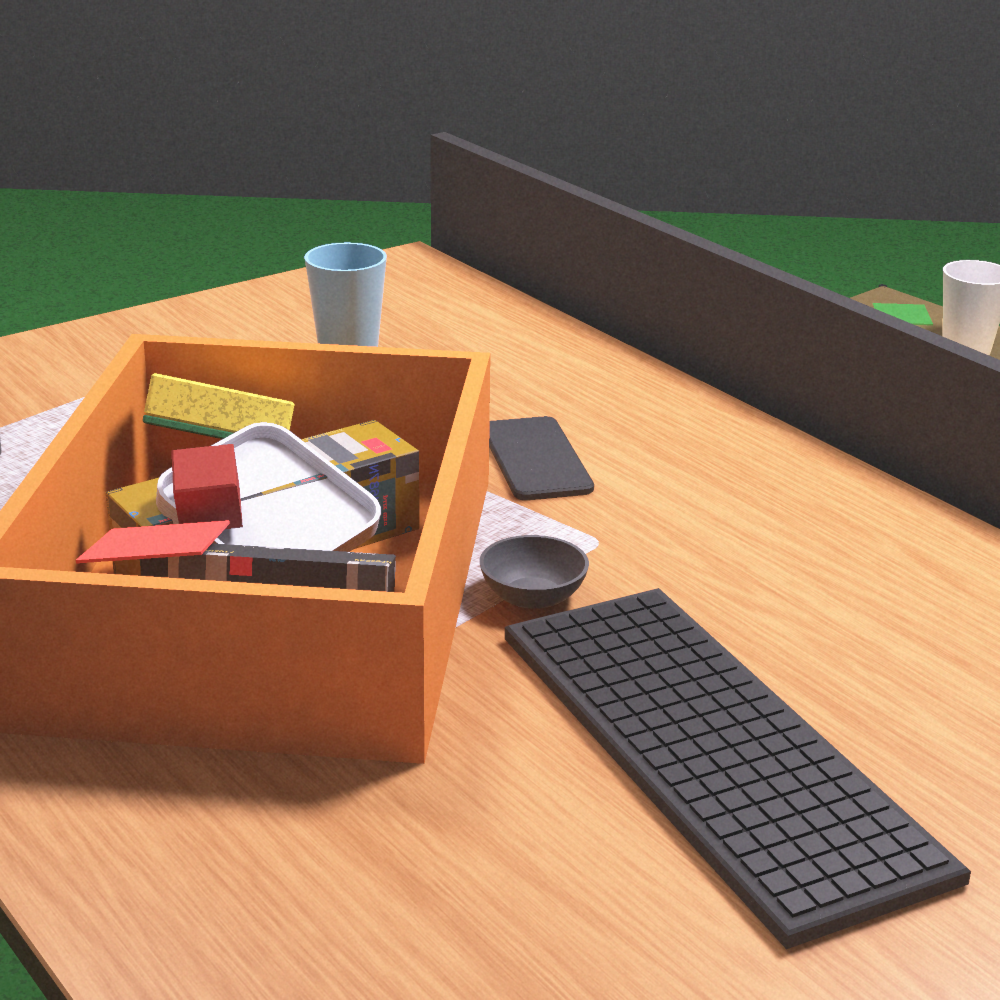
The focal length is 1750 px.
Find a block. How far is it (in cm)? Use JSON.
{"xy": [207, 485], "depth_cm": 123.2}
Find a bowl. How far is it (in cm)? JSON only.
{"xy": [534, 570], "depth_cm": 134.5}
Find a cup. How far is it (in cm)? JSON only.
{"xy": [346, 292], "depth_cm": 163.8}
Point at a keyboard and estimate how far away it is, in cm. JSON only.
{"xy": [736, 768], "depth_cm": 111.0}
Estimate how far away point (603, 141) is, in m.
4.864
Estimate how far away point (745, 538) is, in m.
1.410
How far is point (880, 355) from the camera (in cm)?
151.9
